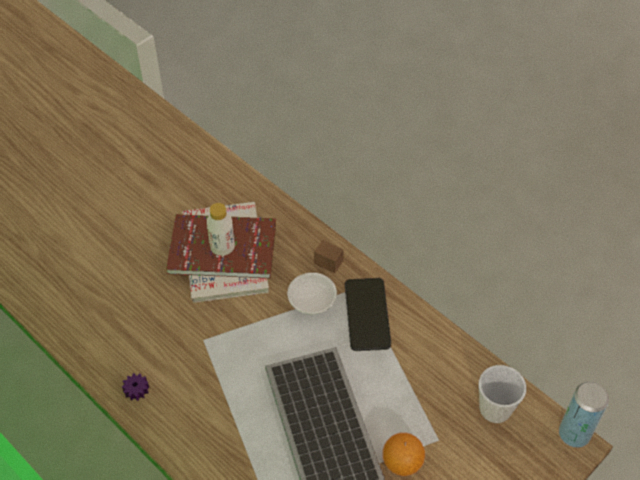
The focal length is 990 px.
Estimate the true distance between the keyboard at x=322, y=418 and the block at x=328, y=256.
Approximately 0.32 m.
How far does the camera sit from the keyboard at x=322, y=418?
Approximately 1.65 m.
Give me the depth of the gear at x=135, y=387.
Approximately 1.68 m.
